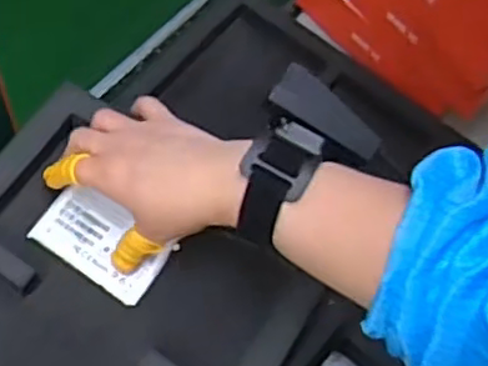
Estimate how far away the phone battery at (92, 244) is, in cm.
49.8
